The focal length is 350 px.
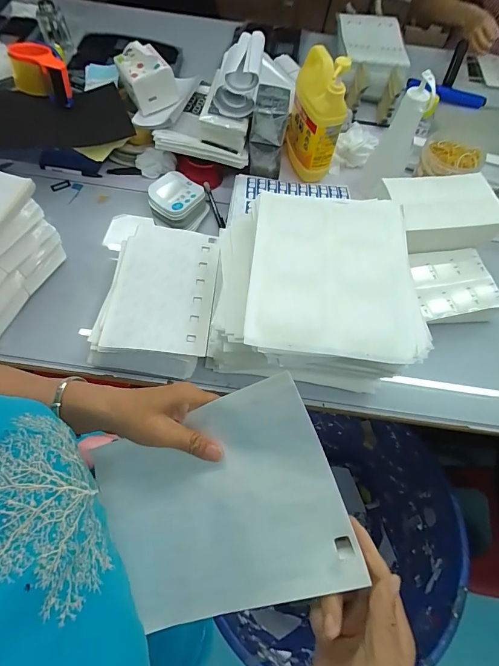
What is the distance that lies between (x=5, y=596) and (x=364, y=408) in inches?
20.35

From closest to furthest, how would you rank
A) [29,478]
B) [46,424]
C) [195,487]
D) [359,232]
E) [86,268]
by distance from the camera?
[29,478], [46,424], [195,487], [359,232], [86,268]

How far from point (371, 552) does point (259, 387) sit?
0.505ft

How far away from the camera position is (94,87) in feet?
2.367

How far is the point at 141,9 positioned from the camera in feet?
2.927

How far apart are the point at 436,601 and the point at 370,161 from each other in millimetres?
899

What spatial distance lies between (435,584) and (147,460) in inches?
27.14

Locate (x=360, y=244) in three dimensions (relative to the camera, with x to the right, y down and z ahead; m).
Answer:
(0.161, -0.128, 0.504)

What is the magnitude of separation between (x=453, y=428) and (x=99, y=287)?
0.682 m

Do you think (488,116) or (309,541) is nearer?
(309,541)

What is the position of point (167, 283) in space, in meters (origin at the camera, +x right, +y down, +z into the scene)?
(-0.141, -0.086, 0.601)

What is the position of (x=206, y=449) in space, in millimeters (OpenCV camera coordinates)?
(-39, 106, 315)

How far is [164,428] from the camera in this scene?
0.998 ft

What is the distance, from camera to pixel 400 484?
0.852 metres

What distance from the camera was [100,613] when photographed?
0.229 m

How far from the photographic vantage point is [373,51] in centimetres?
89.6

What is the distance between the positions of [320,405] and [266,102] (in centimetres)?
55.5

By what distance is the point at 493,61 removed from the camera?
3.346ft

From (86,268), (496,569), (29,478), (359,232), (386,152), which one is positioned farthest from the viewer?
(496,569)

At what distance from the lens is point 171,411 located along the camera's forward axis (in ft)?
1.037

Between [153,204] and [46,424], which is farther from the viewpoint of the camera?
[153,204]

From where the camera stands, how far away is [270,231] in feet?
1.575

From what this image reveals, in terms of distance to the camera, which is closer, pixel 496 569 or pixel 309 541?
pixel 309 541
